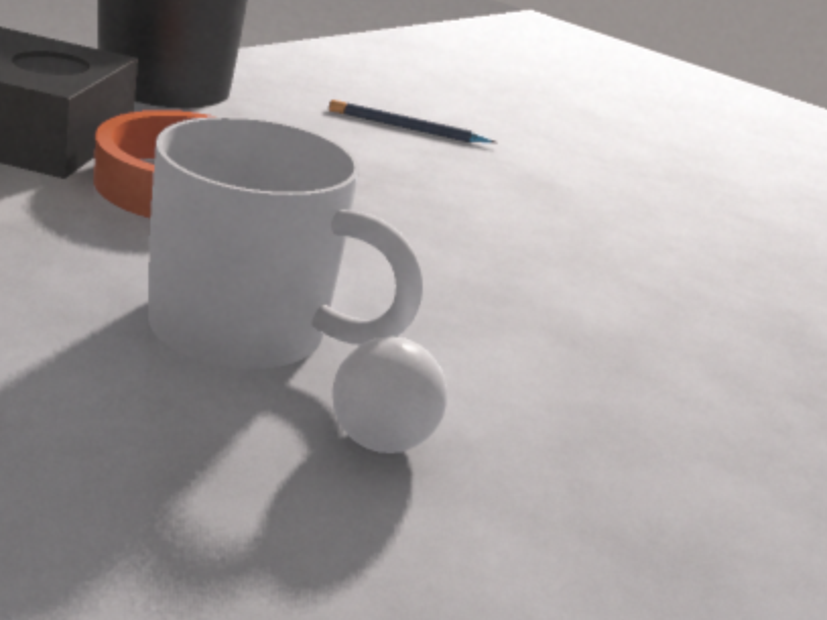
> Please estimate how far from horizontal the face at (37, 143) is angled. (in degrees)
About 90 degrees.
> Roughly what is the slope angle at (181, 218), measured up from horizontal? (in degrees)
About 89 degrees.
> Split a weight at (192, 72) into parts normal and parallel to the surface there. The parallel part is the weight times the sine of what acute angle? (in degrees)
About 86 degrees.
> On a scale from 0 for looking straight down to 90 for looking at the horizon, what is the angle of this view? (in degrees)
About 62 degrees.
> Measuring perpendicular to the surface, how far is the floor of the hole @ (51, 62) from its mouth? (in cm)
About 0.3 cm.
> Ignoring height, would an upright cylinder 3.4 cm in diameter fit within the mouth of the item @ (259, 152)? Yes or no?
Yes.
